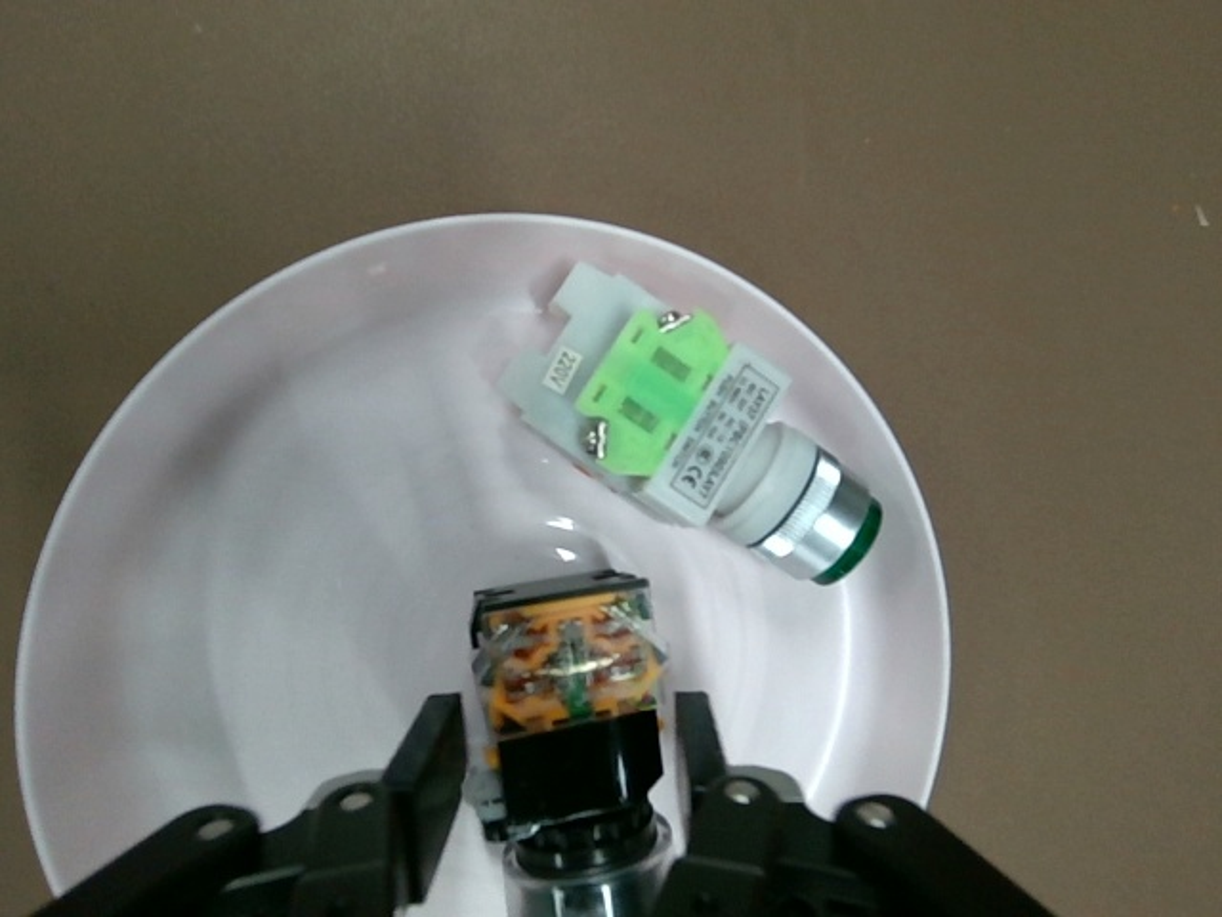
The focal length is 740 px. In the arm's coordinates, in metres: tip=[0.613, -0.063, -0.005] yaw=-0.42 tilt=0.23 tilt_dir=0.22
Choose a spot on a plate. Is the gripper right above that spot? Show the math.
Plate: pixel (281, 526)
Going straight down, the gripper lands at: (566, 730)
Error right in the picture ≈ -0.058 m
Error up in the picture ≈ 0.047 m
Picture right, in the arm's axes = (cos(yaw), sin(yaw)) = (cos(-0.42), sin(-0.42)) = (0.913, -0.408)
Picture up, in the arm's axes = (-sin(yaw), cos(yaw)) = (0.408, 0.913)
Move = error right × picture right + error up × picture up = -0.058 × (0.913, -0.408) + 0.047 × (0.408, 0.913) = (-0.034, 0.067) m
New position = tip + move = (0.613, -0.063) + (-0.034, 0.067) = (0.579, 0.004) m
Distance to move = √((-0.034)² + 0.067²) = 0.075 m
Lined up (within 0.02 m)? 0.075 ≥ 0.02, so no
